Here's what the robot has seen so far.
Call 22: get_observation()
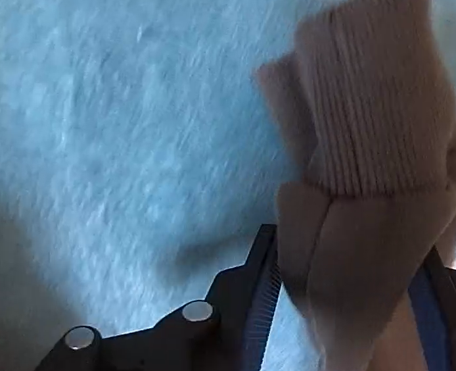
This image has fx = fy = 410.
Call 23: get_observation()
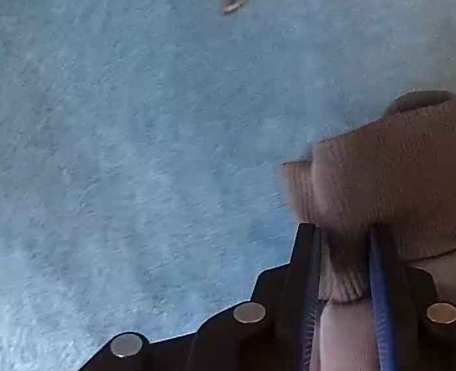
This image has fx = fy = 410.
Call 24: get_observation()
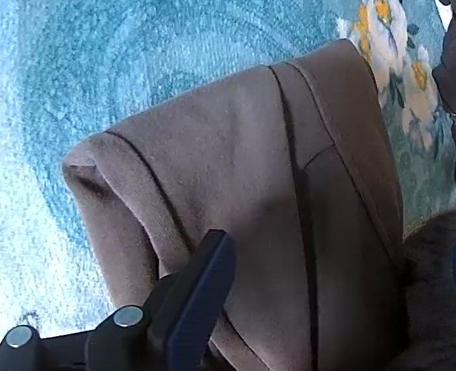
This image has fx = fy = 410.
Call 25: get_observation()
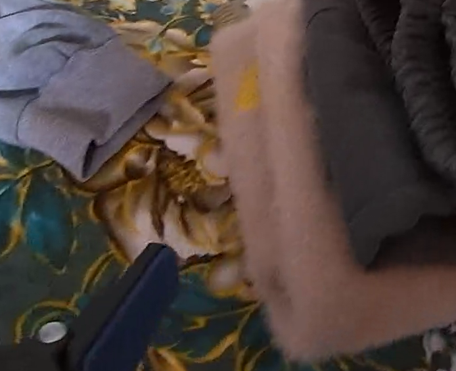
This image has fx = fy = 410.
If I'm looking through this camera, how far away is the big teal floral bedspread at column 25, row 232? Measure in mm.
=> 228 mm
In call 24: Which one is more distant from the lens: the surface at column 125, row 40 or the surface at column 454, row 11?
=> the surface at column 454, row 11
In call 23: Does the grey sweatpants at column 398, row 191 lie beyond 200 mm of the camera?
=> nope
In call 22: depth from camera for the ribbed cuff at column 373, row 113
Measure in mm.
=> 93 mm
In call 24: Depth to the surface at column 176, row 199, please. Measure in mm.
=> 145 mm
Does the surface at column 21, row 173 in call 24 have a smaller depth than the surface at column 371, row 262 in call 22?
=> nope
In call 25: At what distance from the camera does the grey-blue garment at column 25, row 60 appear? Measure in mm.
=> 230 mm
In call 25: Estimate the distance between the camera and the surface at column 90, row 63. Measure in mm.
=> 250 mm
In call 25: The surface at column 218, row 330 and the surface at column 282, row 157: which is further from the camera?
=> the surface at column 218, row 330
